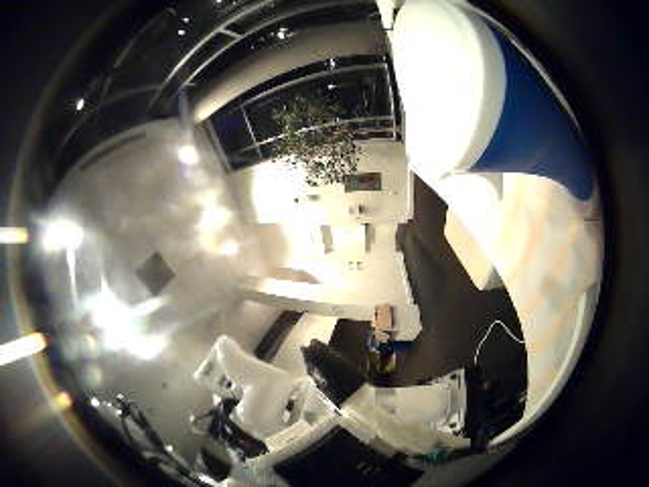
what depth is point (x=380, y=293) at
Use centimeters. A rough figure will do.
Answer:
251 cm.
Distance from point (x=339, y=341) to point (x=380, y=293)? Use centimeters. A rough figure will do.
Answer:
191 cm.
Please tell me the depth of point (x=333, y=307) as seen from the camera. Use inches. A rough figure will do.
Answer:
98 in.
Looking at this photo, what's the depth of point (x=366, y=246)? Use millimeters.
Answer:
3069 mm.
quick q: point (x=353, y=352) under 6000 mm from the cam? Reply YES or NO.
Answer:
YES.
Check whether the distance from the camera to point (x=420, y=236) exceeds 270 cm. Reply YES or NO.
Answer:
NO.
